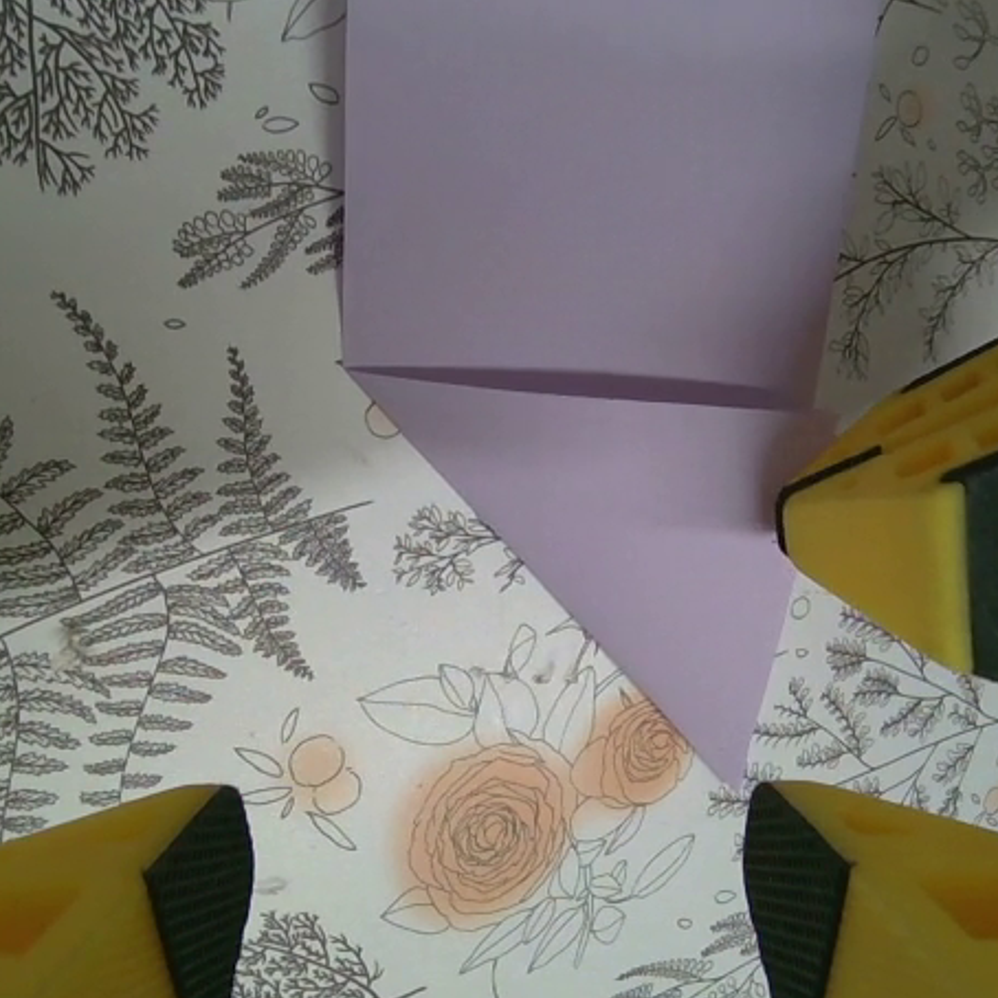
**Please estimate the fingertips' distance from the paper located at (607,245).
(A) 19.8 cm
(B) 11.8 cm**
B

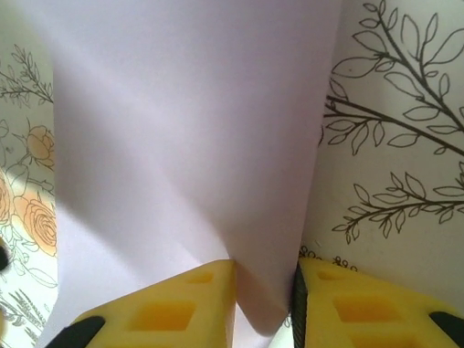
**Please estimate the fingertips' distance from the paper located at (193,57).
(A) 2.2 cm
(B) 5.9 cm
(C) 9.7 cm
(D) 3.6 cm**
B

